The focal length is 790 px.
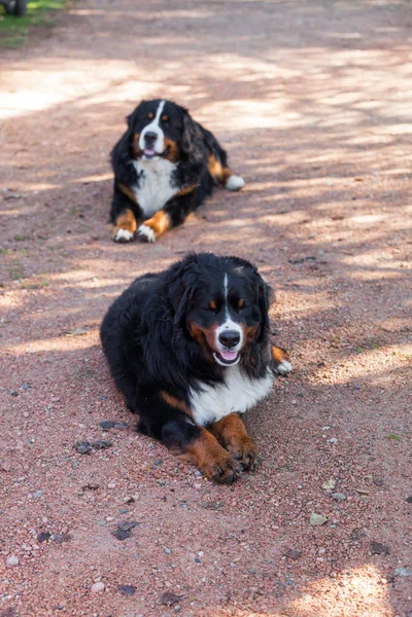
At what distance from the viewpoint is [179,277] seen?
4.50 meters

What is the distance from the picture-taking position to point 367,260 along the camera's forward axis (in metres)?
6.67

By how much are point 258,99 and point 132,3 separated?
27.2 ft

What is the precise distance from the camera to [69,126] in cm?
1023

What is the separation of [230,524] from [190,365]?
988 millimetres

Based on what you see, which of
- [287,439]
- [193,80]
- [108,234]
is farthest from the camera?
[193,80]

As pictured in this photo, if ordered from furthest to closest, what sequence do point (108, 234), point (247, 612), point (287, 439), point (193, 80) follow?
1. point (193, 80)
2. point (108, 234)
3. point (287, 439)
4. point (247, 612)

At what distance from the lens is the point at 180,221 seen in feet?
25.2

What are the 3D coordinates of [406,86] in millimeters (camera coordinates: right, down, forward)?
(2818, -3122, 11133)

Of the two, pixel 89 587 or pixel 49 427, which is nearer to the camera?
pixel 89 587

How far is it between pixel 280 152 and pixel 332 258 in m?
2.73

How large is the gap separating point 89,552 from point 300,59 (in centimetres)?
1085

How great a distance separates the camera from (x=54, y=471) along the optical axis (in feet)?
14.0

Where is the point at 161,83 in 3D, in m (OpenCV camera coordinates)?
(-0.68, -3.41, 11.98)

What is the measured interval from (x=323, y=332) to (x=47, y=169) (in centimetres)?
454

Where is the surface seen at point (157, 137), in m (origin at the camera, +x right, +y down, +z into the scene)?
(-0.47, -1.66, 7.64)

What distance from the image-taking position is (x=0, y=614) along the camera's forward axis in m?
3.30

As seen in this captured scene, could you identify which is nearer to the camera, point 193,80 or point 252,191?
point 252,191

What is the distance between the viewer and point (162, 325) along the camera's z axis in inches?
179

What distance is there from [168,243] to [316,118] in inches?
148

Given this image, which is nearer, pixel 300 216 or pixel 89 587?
pixel 89 587

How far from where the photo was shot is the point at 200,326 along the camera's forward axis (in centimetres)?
432

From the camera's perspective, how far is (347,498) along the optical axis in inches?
159
